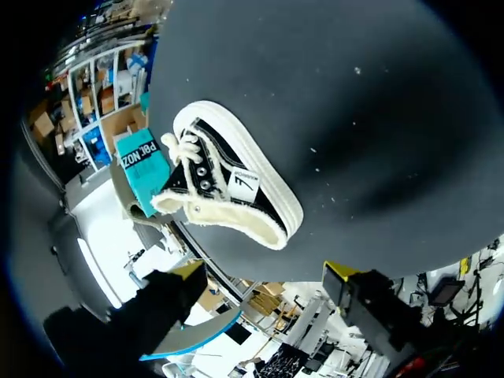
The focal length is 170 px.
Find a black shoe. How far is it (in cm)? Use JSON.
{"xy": [229, 190], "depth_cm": 18.2}
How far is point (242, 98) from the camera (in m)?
0.179
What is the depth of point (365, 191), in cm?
14.6
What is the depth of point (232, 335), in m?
2.194
